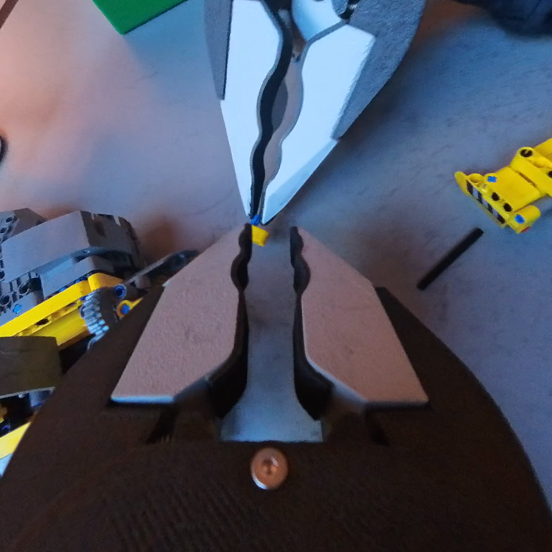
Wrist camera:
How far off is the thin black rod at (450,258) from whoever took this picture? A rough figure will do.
Estimated at 17 cm.
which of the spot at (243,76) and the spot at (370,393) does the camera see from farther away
The spot at (243,76) is the more distant one.
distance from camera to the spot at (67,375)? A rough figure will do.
About 7 cm from the camera.
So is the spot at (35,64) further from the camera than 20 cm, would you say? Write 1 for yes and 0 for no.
1
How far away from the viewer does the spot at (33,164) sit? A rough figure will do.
25 cm, roughly.
